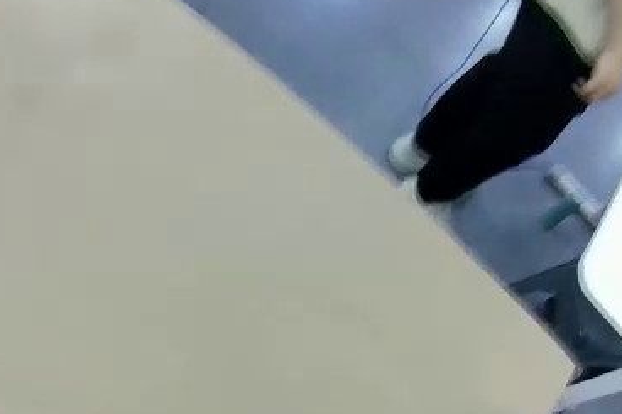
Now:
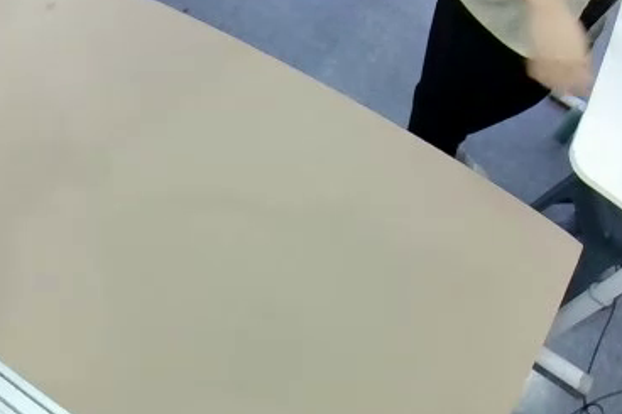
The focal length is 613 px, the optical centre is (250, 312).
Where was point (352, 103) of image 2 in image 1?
[374, 174]
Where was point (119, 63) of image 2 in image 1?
[135, 75]
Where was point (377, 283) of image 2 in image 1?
[367, 376]
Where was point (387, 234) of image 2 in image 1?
[386, 325]
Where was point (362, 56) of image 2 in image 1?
[370, 98]
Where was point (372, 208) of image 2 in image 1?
[376, 295]
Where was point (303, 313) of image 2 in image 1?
[285, 397]
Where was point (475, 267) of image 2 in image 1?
[468, 376]
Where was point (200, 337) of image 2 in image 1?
[172, 403]
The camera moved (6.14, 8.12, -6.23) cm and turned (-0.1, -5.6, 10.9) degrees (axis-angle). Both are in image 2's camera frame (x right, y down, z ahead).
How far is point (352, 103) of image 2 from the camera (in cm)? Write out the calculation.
In image 1: (374, 174)
Lens distortion: too large to triangulate
Depth by eye ≈ 87.8 cm
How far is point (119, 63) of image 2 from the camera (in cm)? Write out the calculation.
In image 1: (135, 75)
Lens distortion: too large to triangulate
Depth by eye ≈ 88.9 cm
